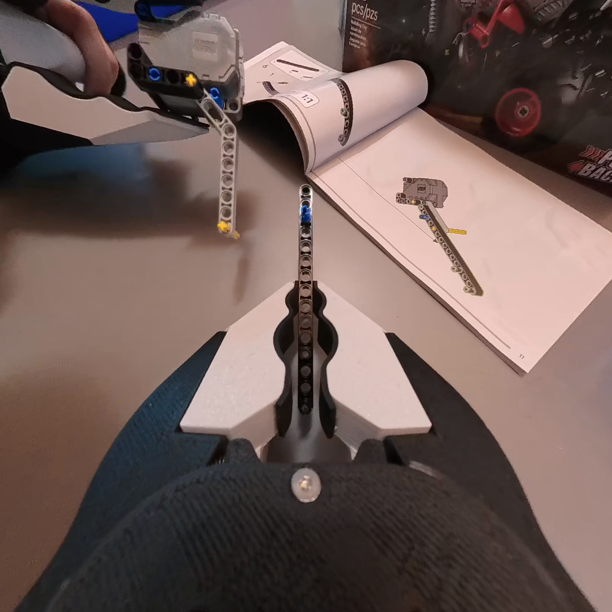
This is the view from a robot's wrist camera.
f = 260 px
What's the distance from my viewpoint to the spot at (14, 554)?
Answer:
About 12.5 centimetres
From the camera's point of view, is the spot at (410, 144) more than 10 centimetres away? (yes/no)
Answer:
Yes
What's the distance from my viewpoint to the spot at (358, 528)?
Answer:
About 4.4 centimetres
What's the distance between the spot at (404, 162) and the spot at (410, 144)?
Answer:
About 2.1 centimetres
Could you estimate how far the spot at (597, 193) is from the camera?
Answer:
About 19.3 centimetres
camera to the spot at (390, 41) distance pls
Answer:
About 21.0 centimetres
